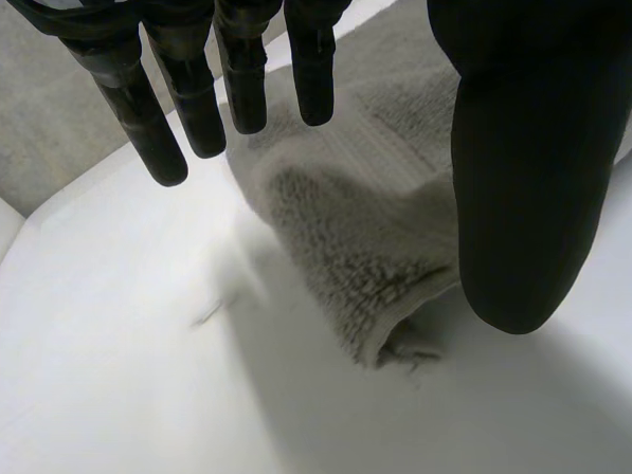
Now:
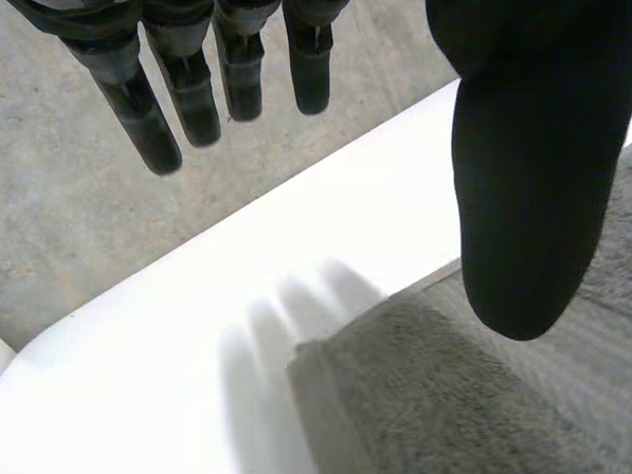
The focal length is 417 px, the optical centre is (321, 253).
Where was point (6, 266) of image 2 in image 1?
[7, 153]
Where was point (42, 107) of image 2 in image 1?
[12, 22]
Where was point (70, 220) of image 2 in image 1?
[49, 116]
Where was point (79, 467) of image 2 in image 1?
[84, 239]
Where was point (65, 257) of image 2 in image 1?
[50, 146]
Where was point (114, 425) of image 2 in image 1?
[100, 221]
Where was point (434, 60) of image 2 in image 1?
out of view
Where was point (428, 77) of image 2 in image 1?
out of view
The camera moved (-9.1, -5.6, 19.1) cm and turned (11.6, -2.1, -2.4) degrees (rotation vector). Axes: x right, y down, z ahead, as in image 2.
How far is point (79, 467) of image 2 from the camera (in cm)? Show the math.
Match in image 1: (84, 239)
Lens distortion: small
Corrected for the turn = (84, 239) rotated by (-11.6, 2.1, 2.4) degrees = (100, 314)
Parallax in y = 314 - 467 = -153 px
Pixels from centre = 314 - 253 = 61 px
Depth = (focal length * move down - pixels from centre * move ahead) / parallax = (417 * (-5.6) - 61 * 19.1) / (-153) = (-2335.2 - 1165.1) / (-153) = -3500.3 / (-153) = 22.9 cm
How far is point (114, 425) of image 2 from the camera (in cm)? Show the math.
Match in image 1: (100, 221)
Lens distortion: small
Corrected for the turn = (100, 221) rotated by (-11.6, 2.1, 2.4) degrees = (118, 297)
Parallax in y = 297 - 425 = -128 px
Pixels from centre = 297 - 253 = 44 px
Depth = (focal length * move down - pixels from centre * move ahead) / parallax = (417 * (-5.6) - 44 * 19.1) / (-128) = (-2335.2 - 840.4) / (-128) = -3175.6 / (-128) = 24.8 cm
